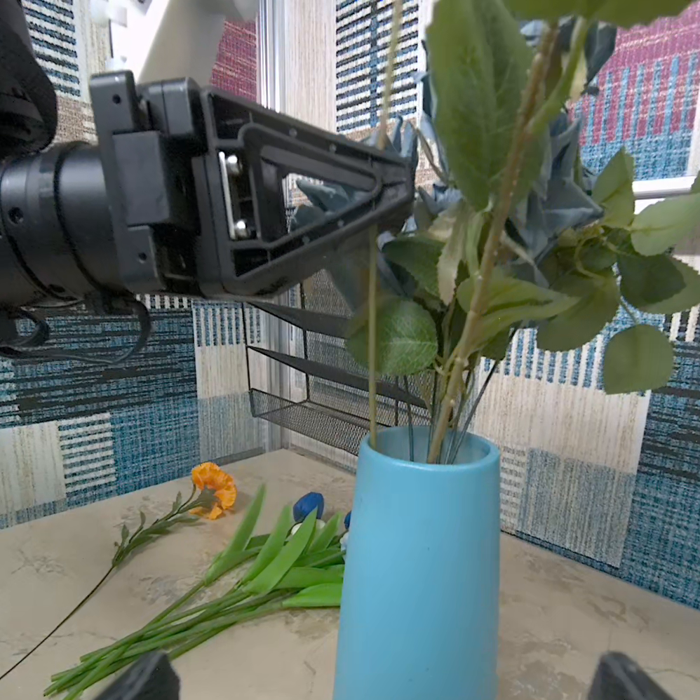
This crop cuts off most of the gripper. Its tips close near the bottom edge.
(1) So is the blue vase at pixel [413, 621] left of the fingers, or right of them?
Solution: Looks like right.
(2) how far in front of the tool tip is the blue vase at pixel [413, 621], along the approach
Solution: I'd say 9.6 cm.
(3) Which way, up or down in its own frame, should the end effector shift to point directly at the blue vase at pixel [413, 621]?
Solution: The gripper should go down.
